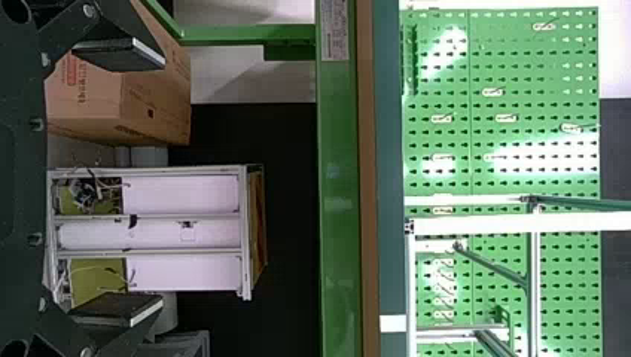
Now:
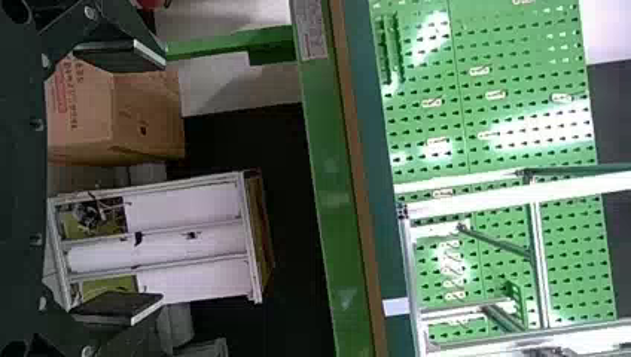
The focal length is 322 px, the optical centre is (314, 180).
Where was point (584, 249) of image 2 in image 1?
[577, 281]
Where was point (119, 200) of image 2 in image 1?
[118, 180]
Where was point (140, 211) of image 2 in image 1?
[138, 194]
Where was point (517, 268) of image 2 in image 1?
[508, 294]
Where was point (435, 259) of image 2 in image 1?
[427, 275]
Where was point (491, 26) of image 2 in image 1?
[509, 49]
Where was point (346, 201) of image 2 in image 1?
[348, 208]
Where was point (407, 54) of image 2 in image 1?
[422, 67]
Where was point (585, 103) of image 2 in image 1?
[594, 136]
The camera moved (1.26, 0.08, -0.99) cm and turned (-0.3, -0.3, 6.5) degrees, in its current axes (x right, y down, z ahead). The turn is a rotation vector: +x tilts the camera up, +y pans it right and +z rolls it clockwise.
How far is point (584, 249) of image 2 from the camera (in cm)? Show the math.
Match in image 1: (577, 281)
Lens distortion: small
With the camera's turn undone = (577, 281) rotated by (0.3, 0.3, -6.5) degrees = (589, 249)
Parallax in x = 589 - 584 = 5 px, too small to triangulate
Depth ~ 124.7 cm
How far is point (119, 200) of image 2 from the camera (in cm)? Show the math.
Match in image 1: (118, 180)
Lens distortion: small
With the camera's turn undone = (118, 180) rotated by (0.3, 0.3, -6.5) degrees = (121, 200)
Parallax in x = 121 - 119 = 2 px, too small to triangulate
Depth ~ 89.3 cm
